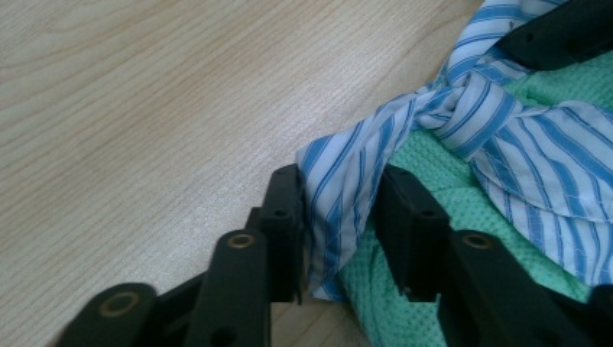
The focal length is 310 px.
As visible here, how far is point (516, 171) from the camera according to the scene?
4.07 inches

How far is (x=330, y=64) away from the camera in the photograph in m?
0.12

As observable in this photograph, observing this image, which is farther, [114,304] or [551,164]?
[551,164]

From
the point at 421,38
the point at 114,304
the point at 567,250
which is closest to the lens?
the point at 114,304

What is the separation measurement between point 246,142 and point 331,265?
0.177ft

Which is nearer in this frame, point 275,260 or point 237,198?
point 275,260

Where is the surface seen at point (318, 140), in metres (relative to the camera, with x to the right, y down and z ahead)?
(0.004, -0.010, 0.093)

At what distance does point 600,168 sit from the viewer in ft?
0.34

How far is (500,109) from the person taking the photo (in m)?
0.10

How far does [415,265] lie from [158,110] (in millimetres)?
99

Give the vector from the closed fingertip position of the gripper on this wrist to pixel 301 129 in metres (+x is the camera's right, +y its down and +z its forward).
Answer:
(-0.012, -0.024, 0.003)

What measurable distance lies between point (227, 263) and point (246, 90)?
75 mm

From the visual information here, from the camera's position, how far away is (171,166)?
111mm

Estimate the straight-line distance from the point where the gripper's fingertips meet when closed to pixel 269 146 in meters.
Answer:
0.03

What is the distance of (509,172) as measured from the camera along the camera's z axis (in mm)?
104

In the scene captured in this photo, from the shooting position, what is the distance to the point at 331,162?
89 mm

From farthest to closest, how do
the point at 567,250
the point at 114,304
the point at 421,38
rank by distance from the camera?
the point at 421,38
the point at 567,250
the point at 114,304

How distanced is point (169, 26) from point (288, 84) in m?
0.05

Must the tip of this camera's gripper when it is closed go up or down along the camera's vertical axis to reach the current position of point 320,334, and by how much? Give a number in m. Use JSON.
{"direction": "down", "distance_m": 0.047}

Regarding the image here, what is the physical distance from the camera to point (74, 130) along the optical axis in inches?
4.33

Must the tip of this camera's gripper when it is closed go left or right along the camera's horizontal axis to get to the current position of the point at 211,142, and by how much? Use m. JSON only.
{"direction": "left", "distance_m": 0.044}

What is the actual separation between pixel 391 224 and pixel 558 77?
0.311ft

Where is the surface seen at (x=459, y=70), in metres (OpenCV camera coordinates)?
(0.052, -0.035, 0.106)

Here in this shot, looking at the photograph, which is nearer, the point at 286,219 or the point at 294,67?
the point at 286,219

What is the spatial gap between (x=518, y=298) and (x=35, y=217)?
0.452 feet

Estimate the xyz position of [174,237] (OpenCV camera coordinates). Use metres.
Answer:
(-0.045, 0.022, 0.107)

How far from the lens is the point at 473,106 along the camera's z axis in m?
0.10
